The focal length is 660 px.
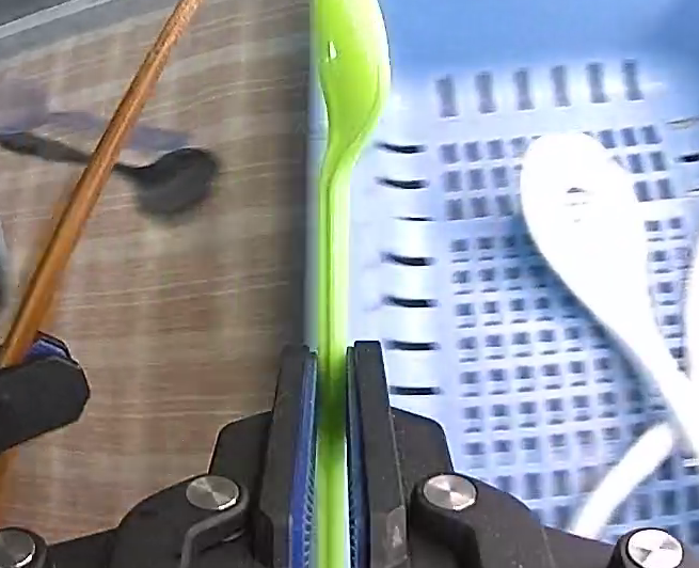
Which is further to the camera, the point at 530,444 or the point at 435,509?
the point at 530,444

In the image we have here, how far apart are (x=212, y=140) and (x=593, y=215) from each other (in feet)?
0.533

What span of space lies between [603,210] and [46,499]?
0.805 feet

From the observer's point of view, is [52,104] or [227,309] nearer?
[227,309]

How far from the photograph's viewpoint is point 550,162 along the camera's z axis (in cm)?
23.5

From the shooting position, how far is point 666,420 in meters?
0.214

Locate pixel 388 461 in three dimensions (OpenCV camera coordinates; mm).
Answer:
(5, 25, 89)

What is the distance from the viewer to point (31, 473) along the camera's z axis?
0.245 metres

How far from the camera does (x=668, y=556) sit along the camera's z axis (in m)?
0.068

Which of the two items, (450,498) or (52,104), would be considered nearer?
(450,498)

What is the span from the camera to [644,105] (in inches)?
10.30

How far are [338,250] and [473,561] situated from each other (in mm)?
72

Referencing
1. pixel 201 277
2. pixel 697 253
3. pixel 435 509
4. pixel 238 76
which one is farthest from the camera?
pixel 238 76

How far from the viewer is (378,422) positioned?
0.321 ft

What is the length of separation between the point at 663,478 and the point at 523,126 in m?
0.157

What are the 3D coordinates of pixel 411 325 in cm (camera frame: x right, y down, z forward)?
(2.3, 1.6, 24.9)

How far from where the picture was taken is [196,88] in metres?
0.294

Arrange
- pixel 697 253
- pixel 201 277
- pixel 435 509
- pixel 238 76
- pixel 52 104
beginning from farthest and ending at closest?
pixel 52 104, pixel 238 76, pixel 201 277, pixel 697 253, pixel 435 509

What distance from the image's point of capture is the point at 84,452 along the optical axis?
243 millimetres

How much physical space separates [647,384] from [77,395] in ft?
0.626

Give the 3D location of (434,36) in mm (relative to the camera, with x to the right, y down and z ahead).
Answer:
(36, -102, 259)

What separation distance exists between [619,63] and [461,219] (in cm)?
10.3

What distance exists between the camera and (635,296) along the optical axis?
22.9cm
